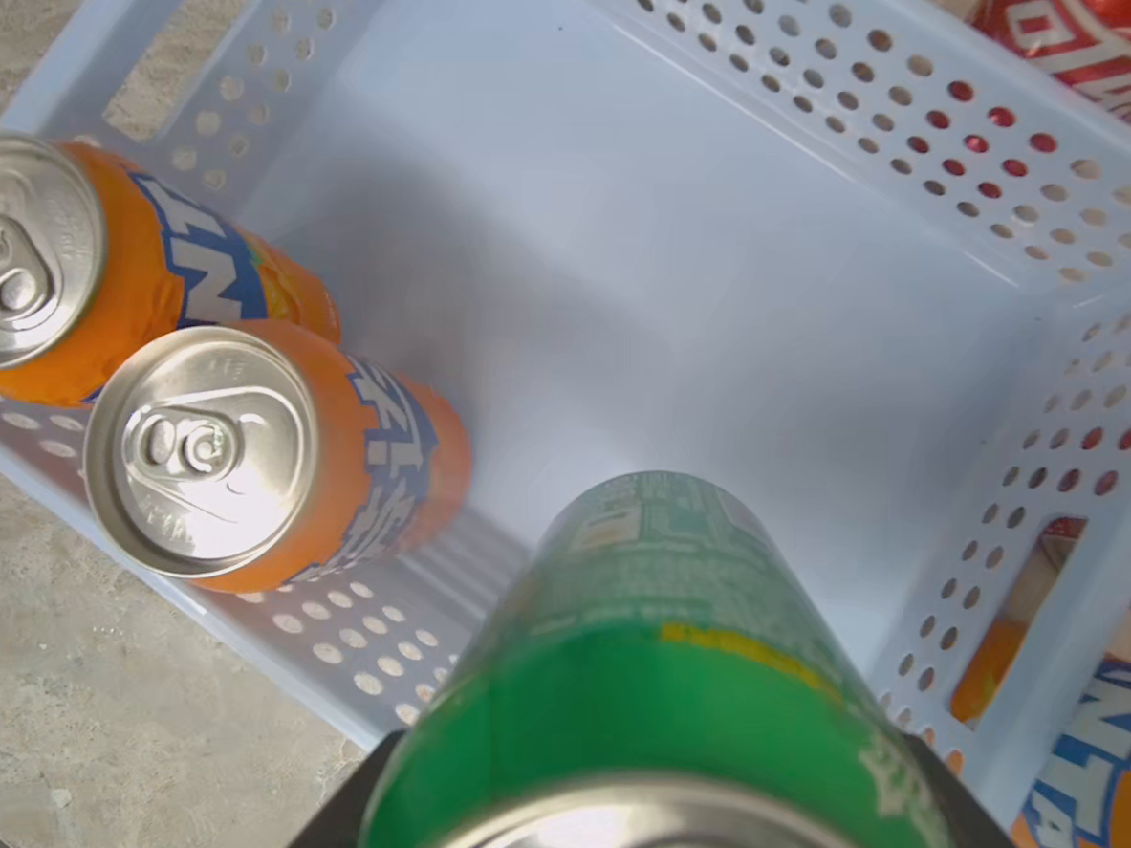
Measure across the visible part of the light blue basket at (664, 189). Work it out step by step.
True size ~ 34.4 cm
Edge pixels: (72, 19), (1100, 655)
Size in pixels = sqrt((1100 - 72)**2 + (655 - 19)**2) = 1209 px
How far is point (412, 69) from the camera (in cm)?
27.9
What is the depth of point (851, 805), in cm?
5.8
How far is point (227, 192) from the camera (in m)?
0.262
